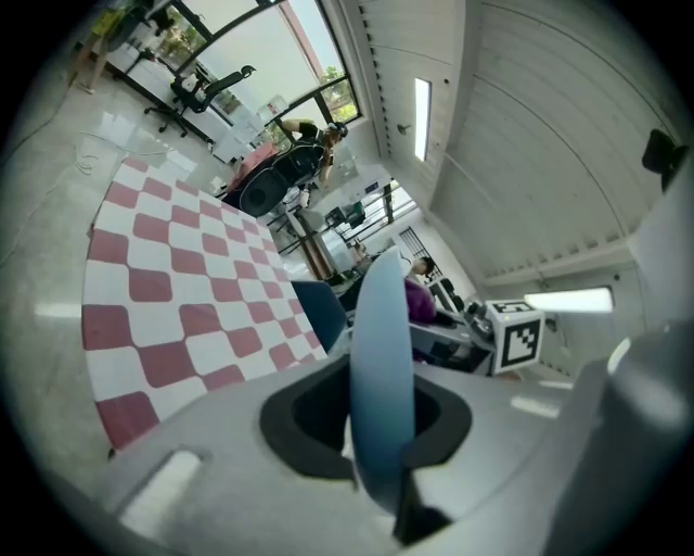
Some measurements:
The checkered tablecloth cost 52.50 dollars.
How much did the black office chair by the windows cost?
Can't tell from the photo.
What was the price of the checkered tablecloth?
52.50 dollars.
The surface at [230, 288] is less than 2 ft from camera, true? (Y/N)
Y
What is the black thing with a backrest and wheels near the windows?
An office chair.
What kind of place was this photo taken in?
An indoor workspace or lab.
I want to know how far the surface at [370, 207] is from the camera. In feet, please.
19.1
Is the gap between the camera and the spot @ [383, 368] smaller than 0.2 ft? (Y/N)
N
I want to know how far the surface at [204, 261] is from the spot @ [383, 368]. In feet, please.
1.5
